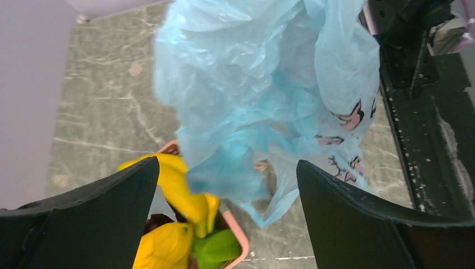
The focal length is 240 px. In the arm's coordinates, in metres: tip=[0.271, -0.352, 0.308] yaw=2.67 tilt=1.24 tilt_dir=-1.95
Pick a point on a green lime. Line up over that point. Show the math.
Green lime: at (215, 249)
Spot straight below the gripper: (275, 200)
Gap right in the image ≈ -0.069 m
Gap up in the image ≈ -0.068 m
Image right, in the arm's axes = (cos(yaw), sin(yaw)) = (cos(2.67), sin(2.67)) = (-0.891, 0.454)
Image up, in the arm's axes = (-sin(yaw), cos(yaw)) = (-0.454, -0.891)
Move = gap right × image right + gap up × image up = -0.069 × (-0.891, 0.454) + (-0.068) × (-0.454, -0.891) = (0.092, 0.029) m
New position = tip + move = (0.271, -0.352) + (0.092, 0.029) = (0.363, -0.323) m
Length of the move = √(0.092² + 0.029²) = 0.096 m
Lined up to begin with (within 0.02 m)? 0.096 ≥ 0.02, so no
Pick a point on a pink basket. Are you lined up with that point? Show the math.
Pink basket: at (240, 236)
Spot straight below the gripper: (275, 200)
Gap right in the image ≈ -0.042 m
Gap up in the image ≈ -0.053 m
Image right, in the arm's axes = (cos(yaw), sin(yaw)) = (cos(2.67), sin(2.67)) = (-0.891, 0.454)
Image up, in the arm's axes = (-sin(yaw), cos(yaw)) = (-0.454, -0.891)
Move = gap right × image right + gap up × image up = -0.042 × (-0.891, 0.454) + (-0.053) × (-0.454, -0.891) = (0.061, 0.028) m
New position = tip + move = (0.271, -0.352) + (0.061, 0.028) = (0.332, -0.324) m
Length of the move = √(0.061² + 0.028²) = 0.067 m
Lined up (within 0.02 m)? 0.067 ≥ 0.02, so no
